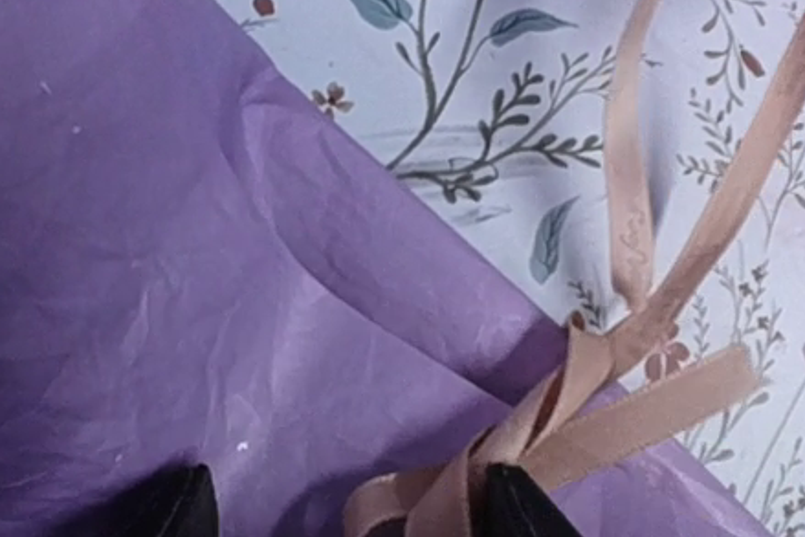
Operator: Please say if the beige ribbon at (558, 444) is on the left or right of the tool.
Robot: right
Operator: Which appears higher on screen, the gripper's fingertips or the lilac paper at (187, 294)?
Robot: the lilac paper at (187, 294)
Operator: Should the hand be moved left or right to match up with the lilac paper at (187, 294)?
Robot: left
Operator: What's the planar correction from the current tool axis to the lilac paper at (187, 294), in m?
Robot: left by 0.027 m, then up by 0.026 m
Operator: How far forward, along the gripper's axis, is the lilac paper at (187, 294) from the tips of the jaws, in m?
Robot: 0.021 m
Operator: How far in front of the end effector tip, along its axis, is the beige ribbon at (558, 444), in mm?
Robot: 9 mm
